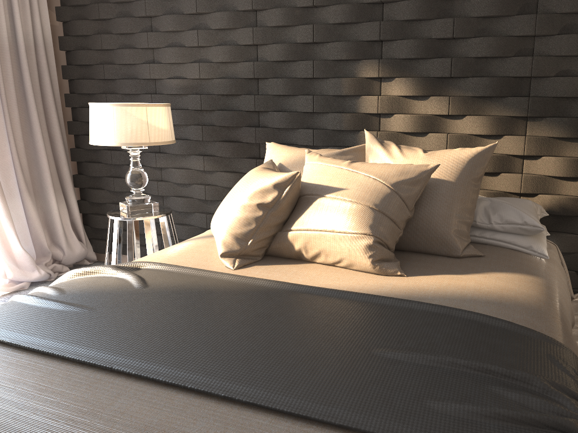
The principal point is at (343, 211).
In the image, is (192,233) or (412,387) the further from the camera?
(192,233)

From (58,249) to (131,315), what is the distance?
2566 millimetres

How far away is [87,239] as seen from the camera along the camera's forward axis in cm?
383

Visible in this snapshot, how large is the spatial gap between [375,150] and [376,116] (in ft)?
1.97

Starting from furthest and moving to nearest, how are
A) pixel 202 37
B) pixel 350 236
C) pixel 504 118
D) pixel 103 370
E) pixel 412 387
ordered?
pixel 202 37 > pixel 504 118 > pixel 350 236 > pixel 103 370 > pixel 412 387

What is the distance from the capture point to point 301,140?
3040 mm

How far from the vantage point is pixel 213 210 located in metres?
3.41

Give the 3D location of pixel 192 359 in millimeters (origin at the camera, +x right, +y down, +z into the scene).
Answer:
(-375, 369, 1232)

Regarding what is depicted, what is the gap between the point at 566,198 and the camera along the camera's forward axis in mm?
2549

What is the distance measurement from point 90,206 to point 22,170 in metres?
0.55

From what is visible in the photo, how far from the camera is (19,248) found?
3.24 m

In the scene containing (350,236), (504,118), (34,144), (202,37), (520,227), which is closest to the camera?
(350,236)

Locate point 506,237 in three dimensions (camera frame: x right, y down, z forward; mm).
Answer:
(739, 116, 2260)

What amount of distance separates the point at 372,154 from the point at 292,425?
1498 mm

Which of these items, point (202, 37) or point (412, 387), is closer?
point (412, 387)

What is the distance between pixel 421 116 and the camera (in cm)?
274

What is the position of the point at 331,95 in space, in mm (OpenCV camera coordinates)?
(-70, -685, 2914)

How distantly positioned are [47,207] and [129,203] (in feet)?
3.41

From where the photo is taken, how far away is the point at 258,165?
125 inches

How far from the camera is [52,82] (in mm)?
3614

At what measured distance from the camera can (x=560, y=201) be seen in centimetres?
256

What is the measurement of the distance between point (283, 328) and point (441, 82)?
1.81m

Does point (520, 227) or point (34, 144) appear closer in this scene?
point (520, 227)
